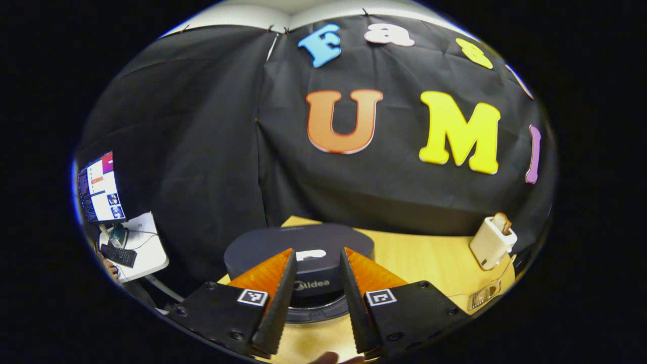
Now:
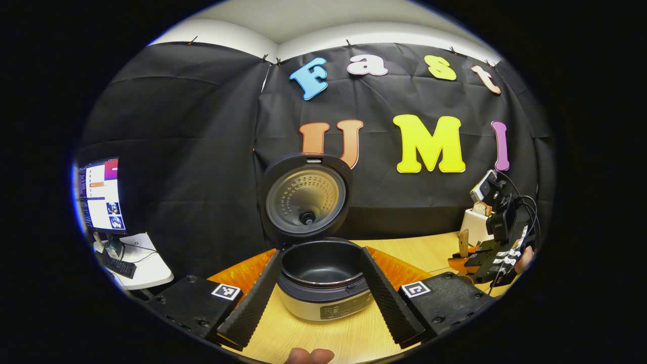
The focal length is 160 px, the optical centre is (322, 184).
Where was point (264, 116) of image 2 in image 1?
[268, 85]
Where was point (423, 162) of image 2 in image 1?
[452, 152]
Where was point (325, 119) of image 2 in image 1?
[337, 88]
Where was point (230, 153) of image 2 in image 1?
[231, 126]
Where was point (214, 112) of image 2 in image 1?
[212, 85]
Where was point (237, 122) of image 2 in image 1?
[239, 92]
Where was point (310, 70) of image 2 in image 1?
[321, 36]
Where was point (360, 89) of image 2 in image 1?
[381, 57]
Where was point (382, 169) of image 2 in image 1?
[401, 152]
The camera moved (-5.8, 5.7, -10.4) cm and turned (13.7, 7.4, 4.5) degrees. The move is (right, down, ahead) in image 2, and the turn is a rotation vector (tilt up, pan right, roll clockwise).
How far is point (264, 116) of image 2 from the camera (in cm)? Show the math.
Match in image 1: (268, 85)
Lens distortion: too large to triangulate
Depth by eye ~ 80.9 cm
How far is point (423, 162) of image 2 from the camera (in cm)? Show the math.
Match in image 1: (452, 152)
Lens distortion: too large to triangulate
Depth by eye ~ 55.9 cm
